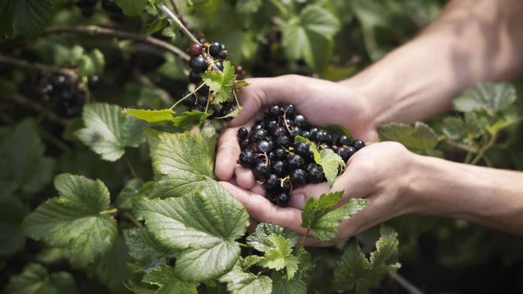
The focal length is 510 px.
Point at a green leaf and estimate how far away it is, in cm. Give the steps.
Pixel: (198, 230)
Edge pixels: (136, 205), (239, 248)
Apparent span = √((239 - 136)² + (248 - 205)²) = 112 px
Physical span ≈ 9.3 cm
Depth = focal length · physical span / apparent span = 510 · 9.3 / 112 = 42.3 cm
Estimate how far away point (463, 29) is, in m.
0.75
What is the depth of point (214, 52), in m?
0.51
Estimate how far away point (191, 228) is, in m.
0.43
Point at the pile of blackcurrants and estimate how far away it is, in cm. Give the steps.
Pixel: (287, 153)
Edge pixels: (240, 155), (364, 145)
Apparent span = √((364 - 240)² + (155 - 145)²) = 124 px
Physical span ≈ 12.2 cm
Depth = focal length · physical span / apparent span = 510 · 12.2 / 124 = 50.2 cm
